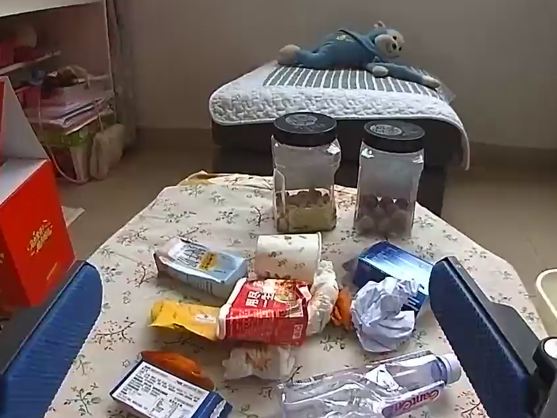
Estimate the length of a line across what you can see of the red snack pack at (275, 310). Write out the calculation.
True size ≈ 8.1 cm
Edges: (220, 309), (307, 312)
Size in pixels = √((307 − 220)² + (312 − 309)²) = 87 px
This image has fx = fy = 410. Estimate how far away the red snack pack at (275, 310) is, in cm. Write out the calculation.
Depth = focal length × true size / size in pixels = 410 × 8.1 / 87 = 38.2 cm
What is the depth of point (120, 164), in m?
1.504
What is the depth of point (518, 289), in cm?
44.8
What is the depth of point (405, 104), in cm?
82.5
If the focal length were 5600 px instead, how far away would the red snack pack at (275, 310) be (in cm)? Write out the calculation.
Depth = focal length × true size / size in pixels = 5600 × 8.1 / 87 = 521.4 cm
